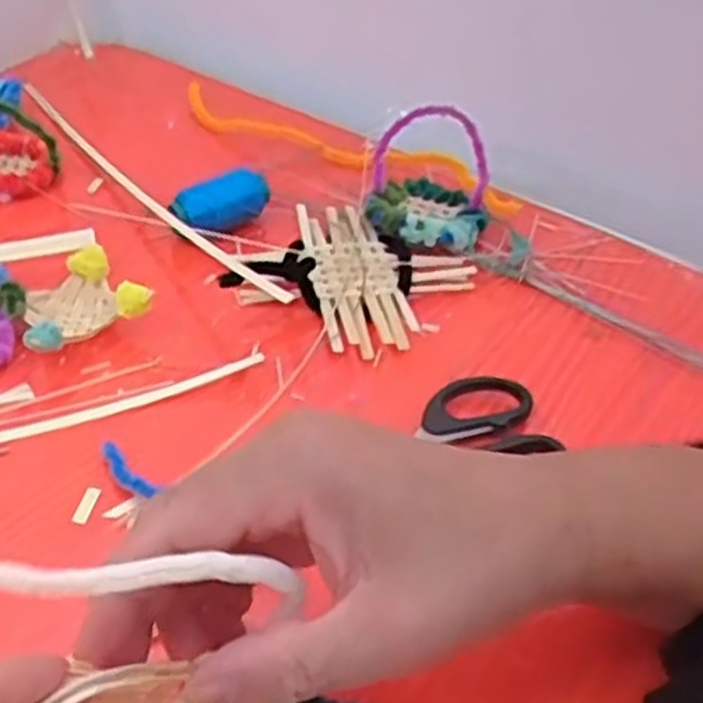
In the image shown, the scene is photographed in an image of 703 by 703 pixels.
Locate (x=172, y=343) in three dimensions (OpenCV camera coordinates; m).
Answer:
(-0.087, -0.004, 0.435)

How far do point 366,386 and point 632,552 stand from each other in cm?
18.6

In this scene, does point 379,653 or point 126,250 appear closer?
point 379,653

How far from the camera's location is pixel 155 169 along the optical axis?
2.066 ft

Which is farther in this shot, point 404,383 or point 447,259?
point 447,259

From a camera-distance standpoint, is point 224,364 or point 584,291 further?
point 584,291

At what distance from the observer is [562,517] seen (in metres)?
0.250

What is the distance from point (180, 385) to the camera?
0.402 m

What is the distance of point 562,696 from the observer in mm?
305

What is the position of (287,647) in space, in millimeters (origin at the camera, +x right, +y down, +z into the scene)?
(-16, 74, 221)

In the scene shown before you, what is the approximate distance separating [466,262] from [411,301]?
0.130 ft

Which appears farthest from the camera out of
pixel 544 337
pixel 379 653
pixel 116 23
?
pixel 116 23

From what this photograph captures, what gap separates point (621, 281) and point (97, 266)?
0.273m

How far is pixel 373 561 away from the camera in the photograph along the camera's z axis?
0.229 metres

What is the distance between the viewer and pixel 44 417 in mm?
386

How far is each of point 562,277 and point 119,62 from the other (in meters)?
0.345

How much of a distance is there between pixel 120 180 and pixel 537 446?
28.8 cm

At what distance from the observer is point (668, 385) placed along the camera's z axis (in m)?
0.443

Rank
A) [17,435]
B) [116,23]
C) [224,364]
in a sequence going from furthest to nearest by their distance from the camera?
[116,23]
[224,364]
[17,435]

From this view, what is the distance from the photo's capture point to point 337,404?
0.413 meters

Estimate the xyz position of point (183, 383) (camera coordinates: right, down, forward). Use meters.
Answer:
(-0.076, 0.014, 0.403)

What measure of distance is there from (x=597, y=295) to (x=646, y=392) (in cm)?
6.4

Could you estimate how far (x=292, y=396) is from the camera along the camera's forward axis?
0.408m
